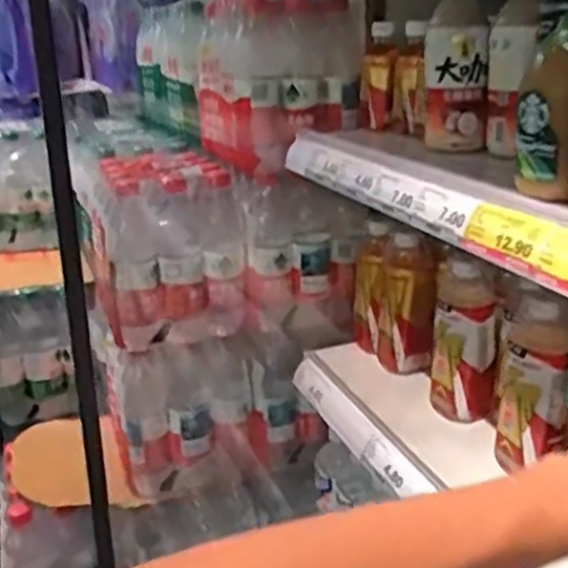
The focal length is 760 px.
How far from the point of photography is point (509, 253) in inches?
21.39

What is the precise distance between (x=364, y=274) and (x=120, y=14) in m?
1.043

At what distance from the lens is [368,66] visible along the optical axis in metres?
0.973

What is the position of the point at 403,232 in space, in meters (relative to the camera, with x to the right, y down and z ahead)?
(0.153, -0.066, 0.970)

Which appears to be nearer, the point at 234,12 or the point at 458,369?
the point at 458,369

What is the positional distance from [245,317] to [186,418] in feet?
0.559

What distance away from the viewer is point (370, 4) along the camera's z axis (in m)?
1.034

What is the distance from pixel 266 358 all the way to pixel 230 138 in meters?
0.331

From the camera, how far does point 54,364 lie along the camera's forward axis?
138.7 centimetres

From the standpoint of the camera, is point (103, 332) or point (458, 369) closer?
point (458, 369)

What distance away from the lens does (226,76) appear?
106.9cm

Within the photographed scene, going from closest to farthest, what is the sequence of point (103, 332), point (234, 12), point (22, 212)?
point (234, 12) < point (103, 332) < point (22, 212)

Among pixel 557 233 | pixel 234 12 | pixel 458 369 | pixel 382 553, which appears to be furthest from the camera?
pixel 234 12

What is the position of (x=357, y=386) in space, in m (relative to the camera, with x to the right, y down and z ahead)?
(0.105, 0.145, 1.090)

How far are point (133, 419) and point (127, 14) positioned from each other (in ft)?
3.373

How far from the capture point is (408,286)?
0.957 meters

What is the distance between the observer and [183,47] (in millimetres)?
1274

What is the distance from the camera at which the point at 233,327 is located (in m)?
1.096

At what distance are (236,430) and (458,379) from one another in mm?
401

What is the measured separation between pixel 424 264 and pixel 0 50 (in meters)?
1.372

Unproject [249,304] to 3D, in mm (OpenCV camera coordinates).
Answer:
(-48, 28, 1093)

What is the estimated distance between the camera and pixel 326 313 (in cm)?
112.1

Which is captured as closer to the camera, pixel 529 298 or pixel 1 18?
pixel 529 298
